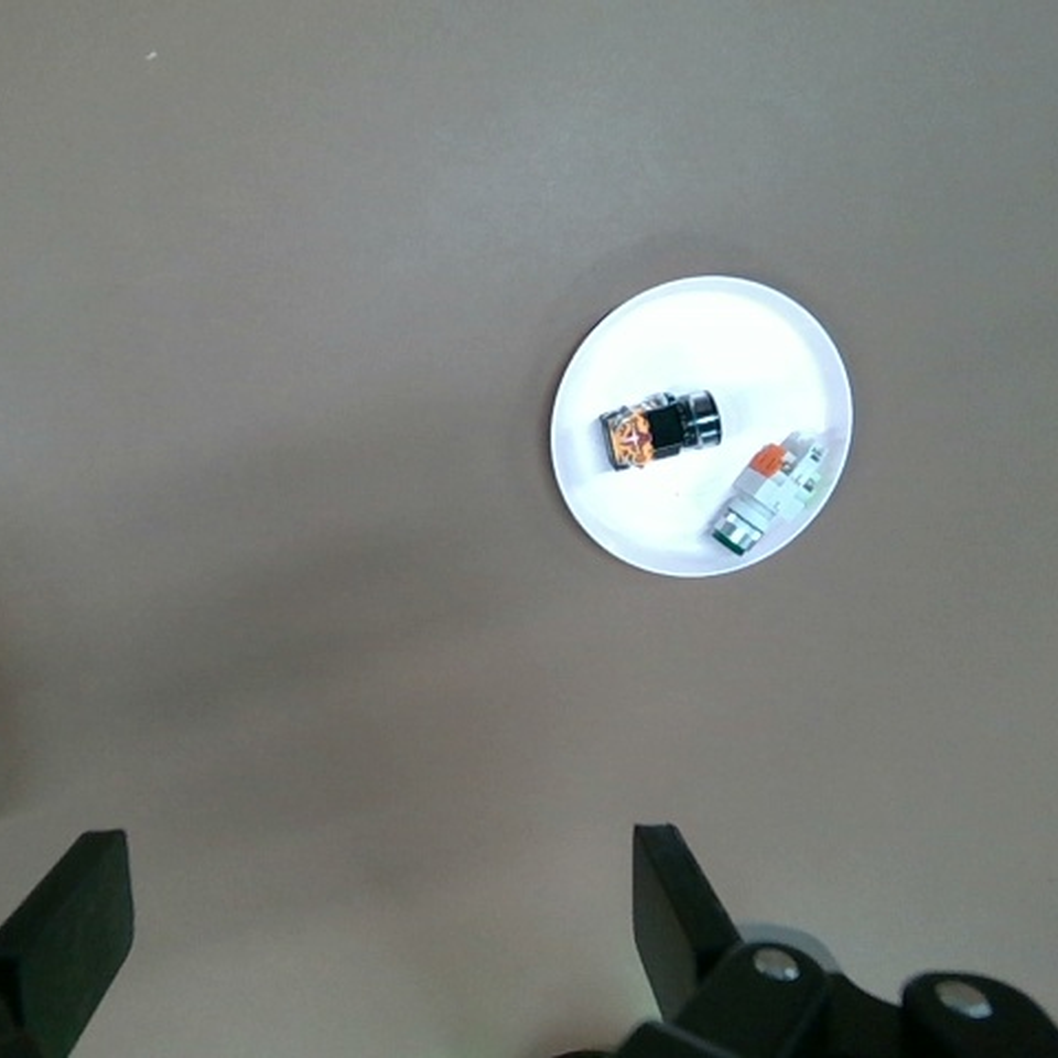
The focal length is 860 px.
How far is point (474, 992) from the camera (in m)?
0.649
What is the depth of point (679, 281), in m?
0.503
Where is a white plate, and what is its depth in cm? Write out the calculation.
Pixel: (728, 336)
Endpoints: (653, 571), (749, 283)
Size in the image = √((749 − 653)² + (571 − 283)²) = 304 px
Physical size ≈ 18.6 cm
Depth = focal length × physical size ÷ size in the image = 860 × 18.6 ÷ 304 = 52.6 cm
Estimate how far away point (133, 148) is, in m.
0.497
